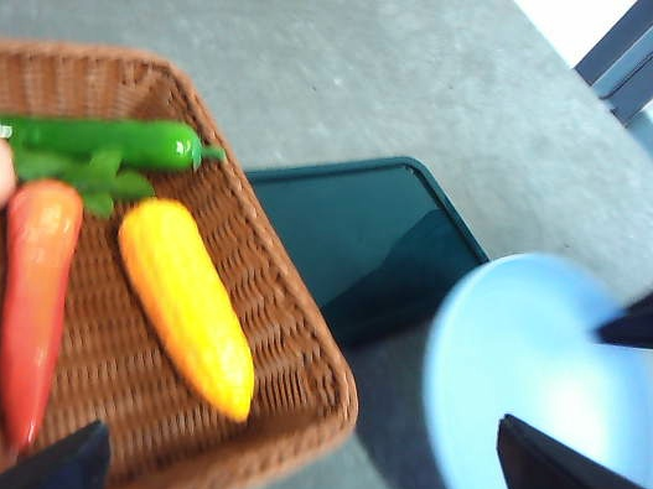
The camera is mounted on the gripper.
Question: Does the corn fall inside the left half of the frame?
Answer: yes

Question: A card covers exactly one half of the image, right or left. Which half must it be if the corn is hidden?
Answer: left

